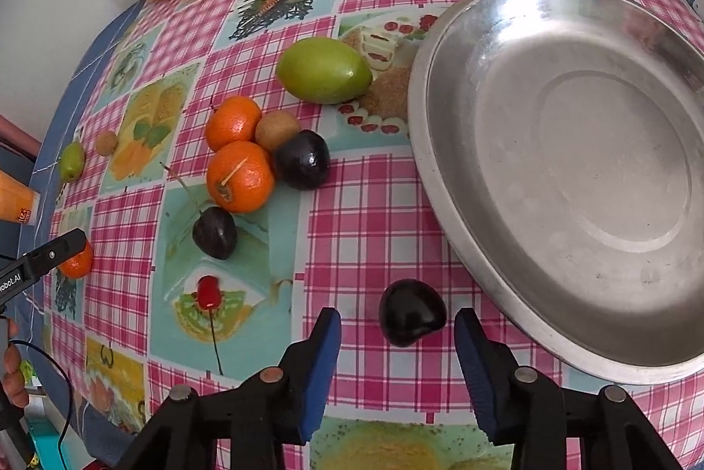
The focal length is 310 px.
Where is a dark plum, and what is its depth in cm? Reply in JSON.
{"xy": [411, 319], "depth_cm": 11.9}
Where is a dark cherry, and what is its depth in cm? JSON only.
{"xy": [215, 233], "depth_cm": 14.3}
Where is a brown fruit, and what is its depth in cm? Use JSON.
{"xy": [277, 130], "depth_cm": 14.8}
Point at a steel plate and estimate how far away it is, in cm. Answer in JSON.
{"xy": [431, 38], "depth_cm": 13.3}
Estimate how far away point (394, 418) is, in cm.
12.8
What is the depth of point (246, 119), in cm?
15.0
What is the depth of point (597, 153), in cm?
14.2
